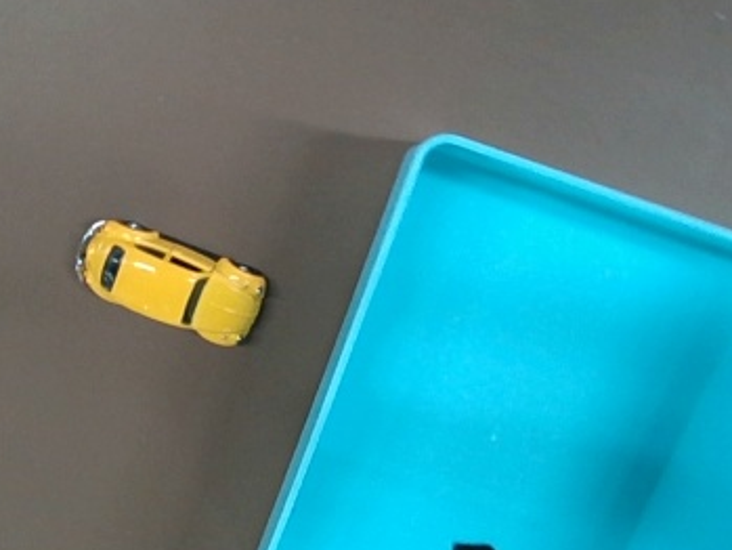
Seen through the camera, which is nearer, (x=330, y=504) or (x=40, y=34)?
(x=40, y=34)

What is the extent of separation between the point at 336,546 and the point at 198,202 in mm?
235

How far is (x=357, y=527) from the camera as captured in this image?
0.517 meters

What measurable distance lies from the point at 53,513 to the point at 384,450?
215mm

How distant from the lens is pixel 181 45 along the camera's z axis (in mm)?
448

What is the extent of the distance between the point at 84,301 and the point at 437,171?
22.3cm

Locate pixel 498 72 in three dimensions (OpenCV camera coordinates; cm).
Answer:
(7.3, -11.4, 46.6)

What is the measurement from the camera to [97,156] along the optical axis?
0.458 m

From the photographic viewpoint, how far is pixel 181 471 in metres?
0.502

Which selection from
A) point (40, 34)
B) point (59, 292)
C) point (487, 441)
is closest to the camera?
point (40, 34)

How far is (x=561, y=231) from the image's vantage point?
48.7cm

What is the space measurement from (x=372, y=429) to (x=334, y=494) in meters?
0.049

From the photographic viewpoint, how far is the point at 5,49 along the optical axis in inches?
17.33

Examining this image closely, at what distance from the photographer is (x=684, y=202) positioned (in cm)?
48.9

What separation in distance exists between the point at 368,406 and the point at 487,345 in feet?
0.265

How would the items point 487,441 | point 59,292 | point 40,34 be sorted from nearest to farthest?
point 40,34, point 59,292, point 487,441

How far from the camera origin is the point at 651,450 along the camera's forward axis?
1.698 ft

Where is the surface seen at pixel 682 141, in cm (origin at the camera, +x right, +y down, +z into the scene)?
(17.8, -7.6, 48.2)

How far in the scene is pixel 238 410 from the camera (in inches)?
19.55

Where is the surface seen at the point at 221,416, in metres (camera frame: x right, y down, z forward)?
(-0.090, 0.087, 0.496)

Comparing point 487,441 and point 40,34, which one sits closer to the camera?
point 40,34

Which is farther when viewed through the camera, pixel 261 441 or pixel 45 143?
pixel 261 441

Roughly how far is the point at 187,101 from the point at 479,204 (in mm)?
178
